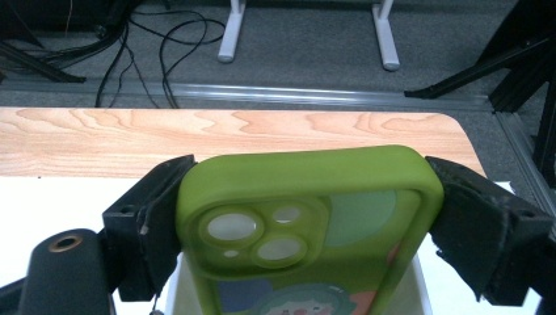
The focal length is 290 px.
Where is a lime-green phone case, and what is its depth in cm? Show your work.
Position in the image: (303, 223)
Edges: (180, 239), (429, 227)
Span in the image = √((429 − 180)² + (239 − 227)²) = 249 px
Real span ≈ 7.0 cm
Depth = focal length × real span ÷ span in the image = 290 × 7.0 ÷ 249 = 8.2 cm
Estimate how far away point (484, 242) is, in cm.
6.8
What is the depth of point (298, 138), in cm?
29.4
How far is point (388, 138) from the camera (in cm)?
29.6
